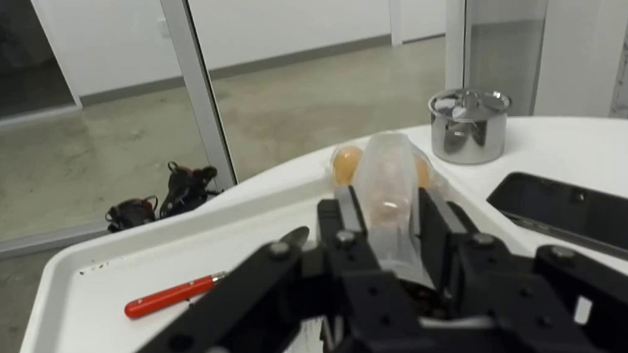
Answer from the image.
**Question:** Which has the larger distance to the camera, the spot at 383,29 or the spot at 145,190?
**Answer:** spot at 383,29

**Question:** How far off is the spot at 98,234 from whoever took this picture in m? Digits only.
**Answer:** 1.66

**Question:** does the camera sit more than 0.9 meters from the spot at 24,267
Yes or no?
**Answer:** Yes.

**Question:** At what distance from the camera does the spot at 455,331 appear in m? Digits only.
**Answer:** 0.10

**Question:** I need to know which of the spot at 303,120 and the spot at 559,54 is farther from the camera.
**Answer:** spot at 303,120

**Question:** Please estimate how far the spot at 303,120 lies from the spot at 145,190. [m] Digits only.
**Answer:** 0.91

